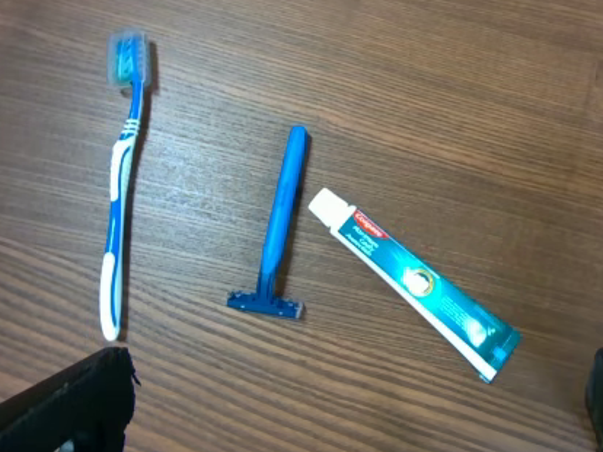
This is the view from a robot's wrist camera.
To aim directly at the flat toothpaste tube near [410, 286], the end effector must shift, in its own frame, down.
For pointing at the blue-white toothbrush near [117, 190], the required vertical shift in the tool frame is down.
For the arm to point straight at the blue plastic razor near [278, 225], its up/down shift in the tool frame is 6 cm down.
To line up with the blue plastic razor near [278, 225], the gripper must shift left.
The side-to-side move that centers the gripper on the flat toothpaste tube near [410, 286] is 3 cm right.
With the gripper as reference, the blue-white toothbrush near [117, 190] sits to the left.
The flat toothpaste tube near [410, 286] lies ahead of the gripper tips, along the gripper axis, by 15 cm.
